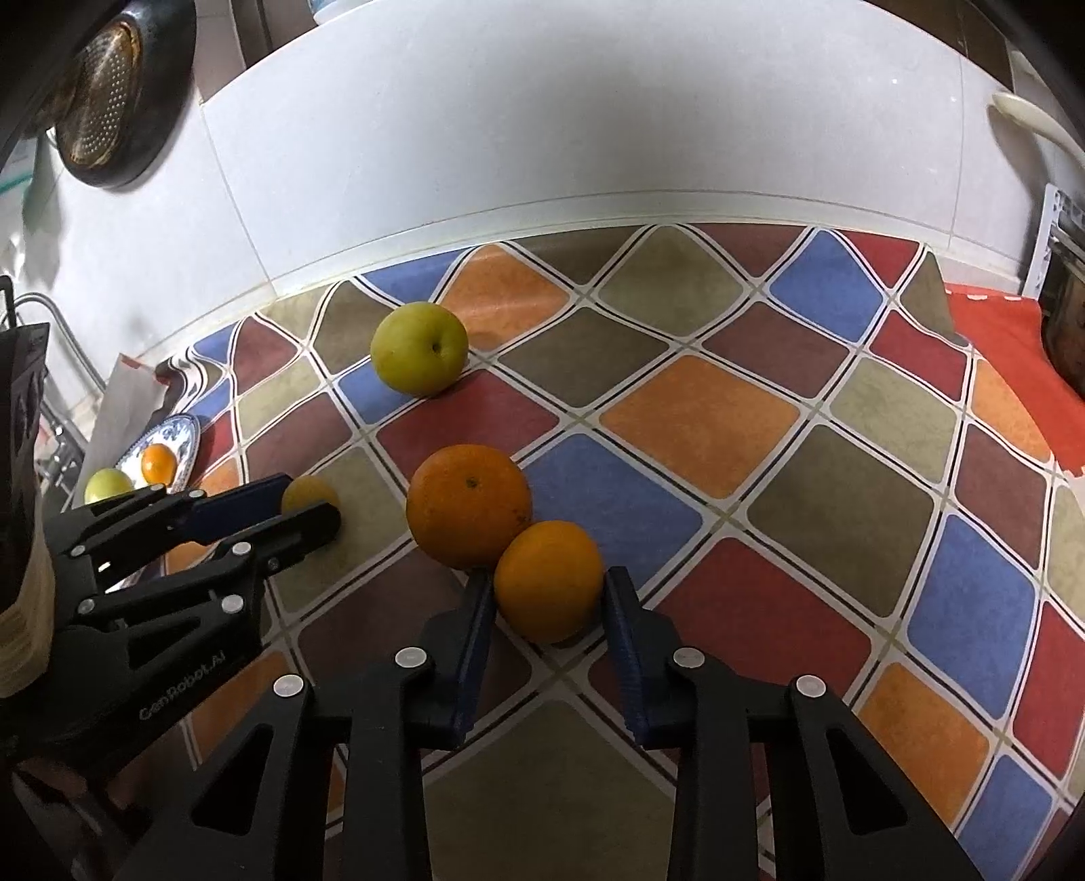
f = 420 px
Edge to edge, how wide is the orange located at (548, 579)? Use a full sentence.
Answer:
The estimated width of the orange located at (548, 579) is 1.2in.
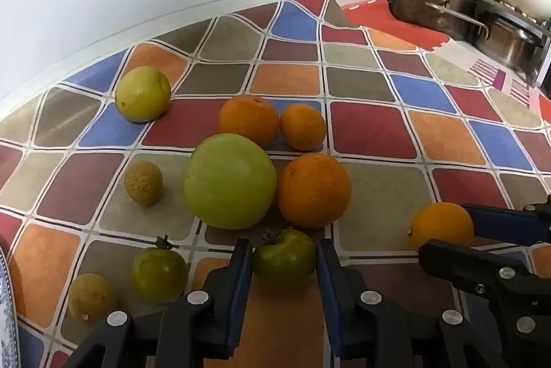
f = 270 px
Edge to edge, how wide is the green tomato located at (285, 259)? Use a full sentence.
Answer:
The estimated width of the green tomato located at (285, 259) is 1.0in.
